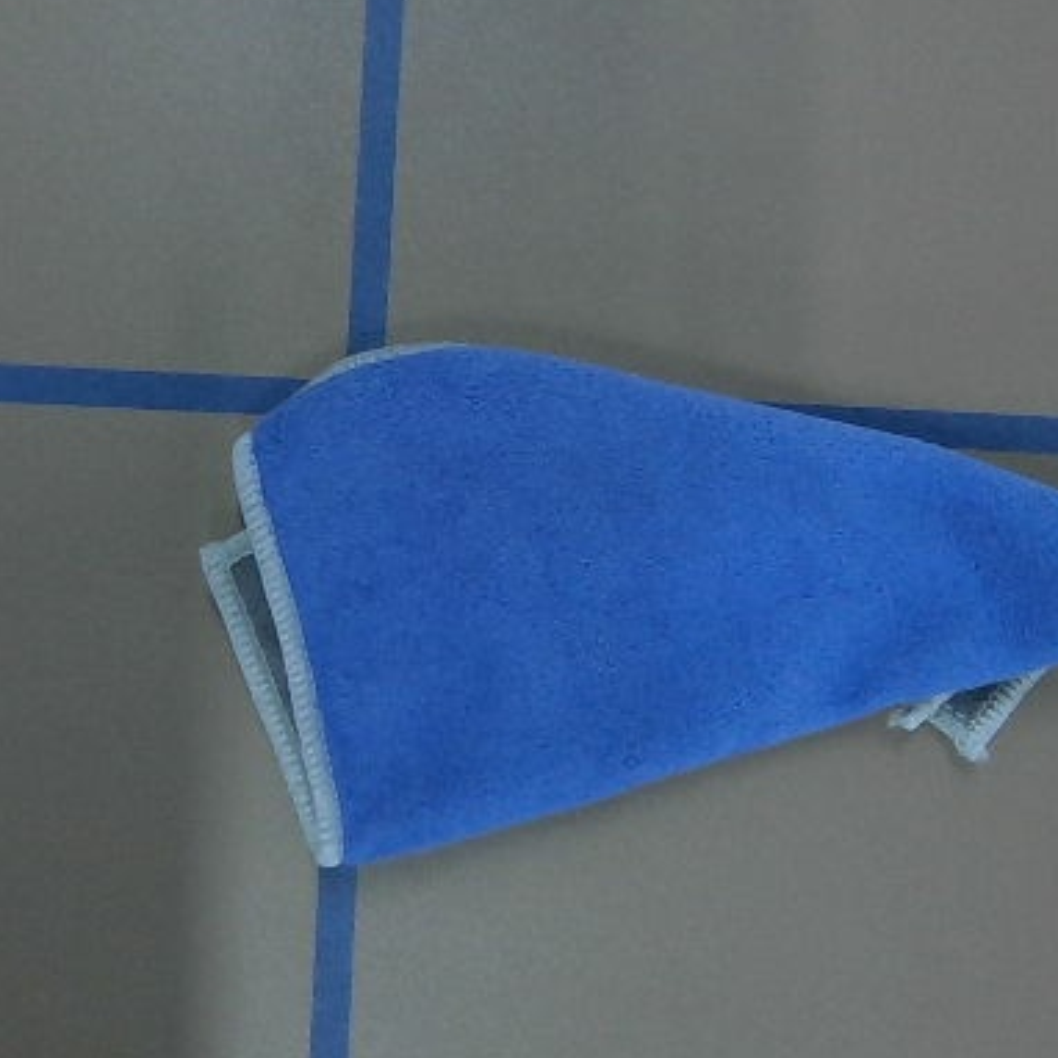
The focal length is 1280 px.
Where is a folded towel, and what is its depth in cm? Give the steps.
Pixel: (688, 627)
Opposite edges: (231, 634), (1052, 488)
Size in pixels = sqrt((1052 - 231)^2 + (634 - 488)^2) = 834 px
Physical size: about 21.5 cm
Depth = focal length * physical size / size in pixels = 1280 * 21.5 / 834 = 33.0 cm
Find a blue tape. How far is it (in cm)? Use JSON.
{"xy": [383, 101], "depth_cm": 34.3}
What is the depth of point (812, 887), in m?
0.343
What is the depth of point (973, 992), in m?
0.342
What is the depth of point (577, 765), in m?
0.328
